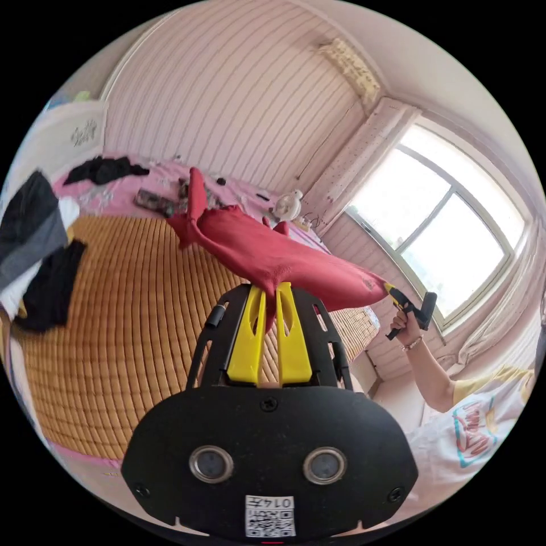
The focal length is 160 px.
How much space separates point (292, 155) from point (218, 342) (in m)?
2.232

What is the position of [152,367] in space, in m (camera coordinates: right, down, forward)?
(-0.288, 0.210, 0.275)

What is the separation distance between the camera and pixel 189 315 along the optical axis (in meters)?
0.424

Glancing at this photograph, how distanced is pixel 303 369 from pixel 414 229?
7.126 feet

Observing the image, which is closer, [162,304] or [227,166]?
[162,304]

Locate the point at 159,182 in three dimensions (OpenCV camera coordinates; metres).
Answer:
(-0.791, -0.659, 0.805)

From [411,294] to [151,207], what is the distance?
7.307ft

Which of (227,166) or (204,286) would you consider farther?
(227,166)

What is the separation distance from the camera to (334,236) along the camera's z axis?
6.487ft

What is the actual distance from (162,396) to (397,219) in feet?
7.802

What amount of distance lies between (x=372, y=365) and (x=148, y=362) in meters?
2.168

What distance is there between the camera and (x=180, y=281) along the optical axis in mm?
479

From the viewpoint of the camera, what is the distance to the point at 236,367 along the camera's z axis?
0.063 m

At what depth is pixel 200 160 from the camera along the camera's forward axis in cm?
129.0

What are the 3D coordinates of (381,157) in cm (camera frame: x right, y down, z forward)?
(131.6, -148.1, 135.5)

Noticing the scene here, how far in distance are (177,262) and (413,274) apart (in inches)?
82.06

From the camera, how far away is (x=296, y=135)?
4.692ft

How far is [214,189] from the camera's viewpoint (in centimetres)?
112.6

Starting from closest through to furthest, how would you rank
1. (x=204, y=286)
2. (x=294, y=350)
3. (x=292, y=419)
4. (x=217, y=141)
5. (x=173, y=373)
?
(x=292, y=419), (x=294, y=350), (x=173, y=373), (x=204, y=286), (x=217, y=141)

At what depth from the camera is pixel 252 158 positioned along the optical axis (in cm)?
151.1

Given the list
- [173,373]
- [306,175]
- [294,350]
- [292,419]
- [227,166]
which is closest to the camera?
[292,419]

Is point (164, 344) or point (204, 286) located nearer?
point (164, 344)

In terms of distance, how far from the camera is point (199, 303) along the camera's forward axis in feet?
1.539
